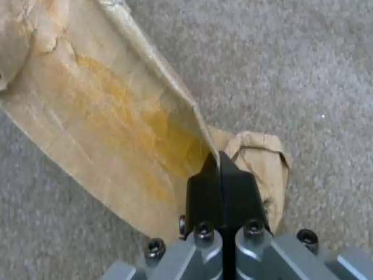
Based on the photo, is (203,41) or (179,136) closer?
(179,136)

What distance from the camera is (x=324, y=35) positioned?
197 mm

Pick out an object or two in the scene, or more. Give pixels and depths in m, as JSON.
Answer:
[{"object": "paper", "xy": [94, 105], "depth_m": 0.132}]

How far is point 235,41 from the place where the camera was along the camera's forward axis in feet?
0.63

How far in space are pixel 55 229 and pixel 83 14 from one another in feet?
0.27

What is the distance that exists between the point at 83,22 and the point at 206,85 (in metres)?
0.08

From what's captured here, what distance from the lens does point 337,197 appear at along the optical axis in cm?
14.8

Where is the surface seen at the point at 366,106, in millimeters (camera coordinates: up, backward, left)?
(18, -173, -126)

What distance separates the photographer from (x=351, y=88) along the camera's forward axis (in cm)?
17.8

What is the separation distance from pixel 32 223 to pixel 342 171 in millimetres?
177

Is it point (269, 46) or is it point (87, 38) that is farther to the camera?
point (269, 46)

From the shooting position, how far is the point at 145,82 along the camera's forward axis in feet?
0.43

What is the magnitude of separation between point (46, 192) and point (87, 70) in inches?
2.11

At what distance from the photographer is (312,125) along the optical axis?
16.6 cm

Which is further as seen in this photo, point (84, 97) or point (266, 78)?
point (266, 78)

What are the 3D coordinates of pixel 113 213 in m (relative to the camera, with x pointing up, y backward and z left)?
(-0.029, -0.137, 0.038)

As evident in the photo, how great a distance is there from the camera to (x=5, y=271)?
12.5 centimetres

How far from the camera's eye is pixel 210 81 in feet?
0.58
